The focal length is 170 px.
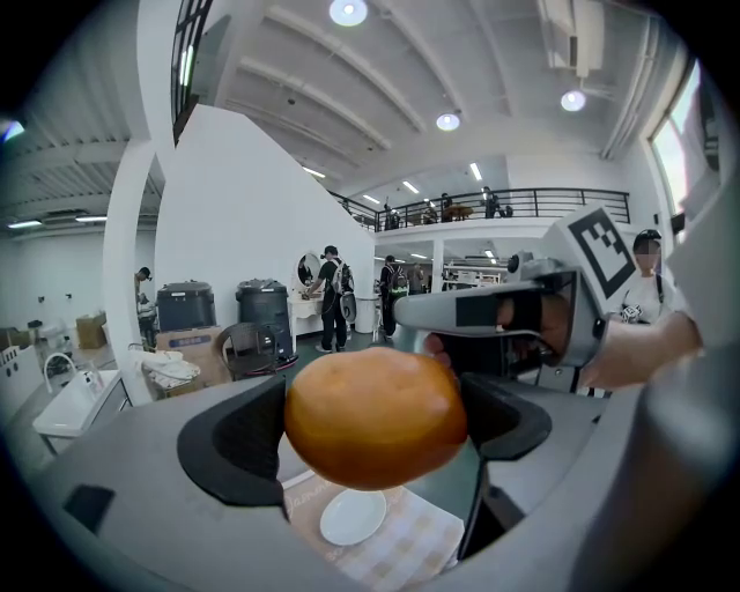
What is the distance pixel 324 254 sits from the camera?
2956mm

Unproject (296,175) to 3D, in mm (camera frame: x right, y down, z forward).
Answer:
(-1229, -1909, 2347)

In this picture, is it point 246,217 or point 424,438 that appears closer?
point 424,438

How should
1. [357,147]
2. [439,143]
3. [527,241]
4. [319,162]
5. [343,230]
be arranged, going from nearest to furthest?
[343,230] < [527,241] < [439,143] < [357,147] < [319,162]

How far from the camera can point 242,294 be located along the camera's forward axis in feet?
5.034

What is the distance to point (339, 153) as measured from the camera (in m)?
5.542

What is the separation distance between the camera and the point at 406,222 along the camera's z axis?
582.3 centimetres

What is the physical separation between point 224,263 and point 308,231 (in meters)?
1.361

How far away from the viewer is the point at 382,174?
6032mm

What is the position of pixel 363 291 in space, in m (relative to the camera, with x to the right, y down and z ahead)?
(-0.224, -0.051, 3.970)

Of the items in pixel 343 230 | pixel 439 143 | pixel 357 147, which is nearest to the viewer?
pixel 343 230

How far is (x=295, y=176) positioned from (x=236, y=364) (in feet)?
8.974

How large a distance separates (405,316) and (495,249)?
24.819 feet

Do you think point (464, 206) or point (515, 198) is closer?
point (515, 198)

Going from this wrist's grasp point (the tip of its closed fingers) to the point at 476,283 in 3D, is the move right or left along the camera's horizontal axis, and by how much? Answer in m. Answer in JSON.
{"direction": "right", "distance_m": 2.785}

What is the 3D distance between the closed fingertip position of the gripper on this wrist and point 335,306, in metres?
2.524

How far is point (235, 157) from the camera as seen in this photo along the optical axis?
158.6cm

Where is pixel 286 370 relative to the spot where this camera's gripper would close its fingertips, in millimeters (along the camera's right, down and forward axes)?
(-1024, 839, 1707)

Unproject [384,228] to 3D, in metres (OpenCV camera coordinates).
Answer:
(0.416, -2.499, 6.367)

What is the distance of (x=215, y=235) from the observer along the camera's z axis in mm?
1645

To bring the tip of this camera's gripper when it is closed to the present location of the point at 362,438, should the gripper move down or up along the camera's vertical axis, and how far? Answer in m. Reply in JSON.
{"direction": "down", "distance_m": 0.033}

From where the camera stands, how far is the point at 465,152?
4.180m

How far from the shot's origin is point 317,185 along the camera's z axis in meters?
2.688

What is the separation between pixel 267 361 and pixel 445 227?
5.061m

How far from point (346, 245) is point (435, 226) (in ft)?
9.453

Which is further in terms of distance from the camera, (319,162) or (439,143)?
(319,162)

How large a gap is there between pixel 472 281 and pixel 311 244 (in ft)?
13.748
